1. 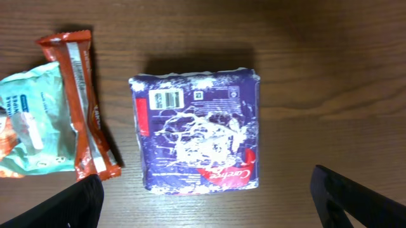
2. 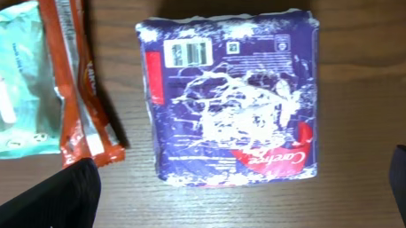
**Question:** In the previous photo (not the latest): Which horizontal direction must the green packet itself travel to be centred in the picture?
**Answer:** Right

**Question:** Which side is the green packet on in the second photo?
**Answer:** Left

